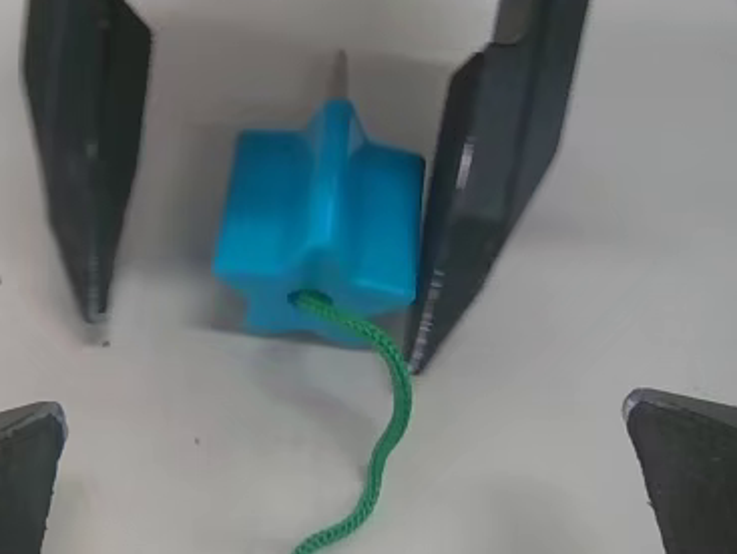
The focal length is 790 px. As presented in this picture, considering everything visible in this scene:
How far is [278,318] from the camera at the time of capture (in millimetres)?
132

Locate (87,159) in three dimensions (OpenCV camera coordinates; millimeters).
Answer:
(-42, -18, 117)

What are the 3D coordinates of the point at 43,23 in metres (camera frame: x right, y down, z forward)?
(-0.049, -0.038, 0.117)

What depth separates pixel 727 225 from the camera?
16.8 centimetres

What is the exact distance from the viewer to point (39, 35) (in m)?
0.118

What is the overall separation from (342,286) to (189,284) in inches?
1.28

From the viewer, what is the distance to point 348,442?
0.128 metres

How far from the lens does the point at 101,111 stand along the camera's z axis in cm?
11.9

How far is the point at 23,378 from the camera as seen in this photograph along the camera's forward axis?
125mm

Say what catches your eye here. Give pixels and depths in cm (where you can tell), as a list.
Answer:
- green lace (374, 476)
- blue flower-shaped block (322, 235): 11.7 cm

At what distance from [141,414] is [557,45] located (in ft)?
0.278

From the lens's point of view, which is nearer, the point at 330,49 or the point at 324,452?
the point at 324,452

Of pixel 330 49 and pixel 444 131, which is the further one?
pixel 330 49

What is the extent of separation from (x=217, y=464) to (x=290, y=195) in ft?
0.145

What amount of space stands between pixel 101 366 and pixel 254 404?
0.026 metres

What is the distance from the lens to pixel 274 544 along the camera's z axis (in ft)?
0.383

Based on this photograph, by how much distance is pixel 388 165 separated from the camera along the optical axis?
13.4cm
